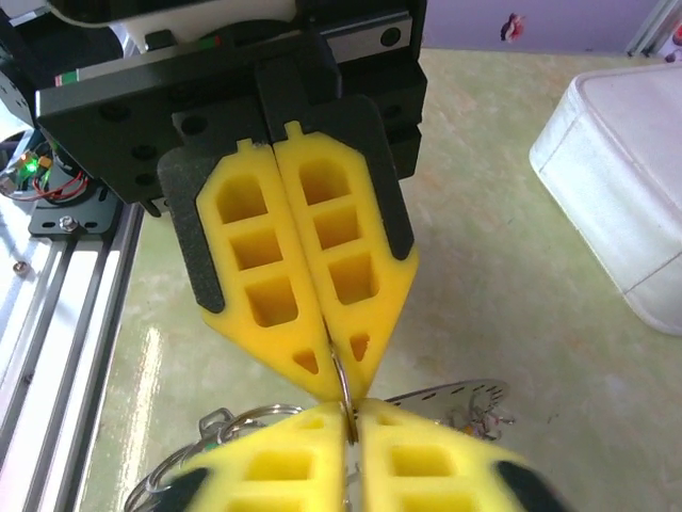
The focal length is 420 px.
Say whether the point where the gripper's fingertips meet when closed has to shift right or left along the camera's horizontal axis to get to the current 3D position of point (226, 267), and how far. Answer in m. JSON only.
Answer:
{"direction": "left", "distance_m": 0.028}

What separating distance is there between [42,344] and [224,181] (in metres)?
0.31

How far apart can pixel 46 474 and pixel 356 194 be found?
30.7 centimetres

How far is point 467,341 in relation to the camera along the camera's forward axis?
1.133 ft

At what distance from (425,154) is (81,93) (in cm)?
40.6

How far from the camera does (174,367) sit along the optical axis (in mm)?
312

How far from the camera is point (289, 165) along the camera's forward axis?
0.09 meters

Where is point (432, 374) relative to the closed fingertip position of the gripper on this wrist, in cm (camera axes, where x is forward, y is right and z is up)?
(23.4, 6.8, -5.7)

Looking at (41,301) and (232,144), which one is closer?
(232,144)

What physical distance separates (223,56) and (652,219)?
36.8 centimetres

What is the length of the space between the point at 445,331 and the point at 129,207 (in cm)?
31.1

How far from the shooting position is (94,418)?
0.950 ft

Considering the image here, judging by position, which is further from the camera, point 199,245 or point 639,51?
point 639,51

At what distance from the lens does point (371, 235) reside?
0.10 meters

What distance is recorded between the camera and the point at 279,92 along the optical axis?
96 mm

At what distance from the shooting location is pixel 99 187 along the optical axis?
15.23 inches

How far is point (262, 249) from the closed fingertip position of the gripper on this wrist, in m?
0.04

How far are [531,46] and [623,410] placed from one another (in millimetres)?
604

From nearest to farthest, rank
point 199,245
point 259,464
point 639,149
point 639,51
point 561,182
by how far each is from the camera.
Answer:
point 259,464 → point 199,245 → point 639,149 → point 561,182 → point 639,51

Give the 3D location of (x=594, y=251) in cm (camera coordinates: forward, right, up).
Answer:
(40.1, 24.4, 0.5)

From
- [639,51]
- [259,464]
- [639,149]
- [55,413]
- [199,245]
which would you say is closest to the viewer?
[259,464]

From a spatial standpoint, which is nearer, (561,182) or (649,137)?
(649,137)

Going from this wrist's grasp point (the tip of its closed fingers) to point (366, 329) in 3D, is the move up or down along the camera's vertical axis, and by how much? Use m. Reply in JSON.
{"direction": "up", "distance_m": 0.020}

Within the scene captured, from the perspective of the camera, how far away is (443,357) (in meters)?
0.34

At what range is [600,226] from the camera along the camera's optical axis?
0.39m

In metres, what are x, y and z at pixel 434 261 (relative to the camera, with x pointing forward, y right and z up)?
(0.386, 0.084, -0.005)

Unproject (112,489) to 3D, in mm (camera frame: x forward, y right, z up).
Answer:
(266, -150, -150)
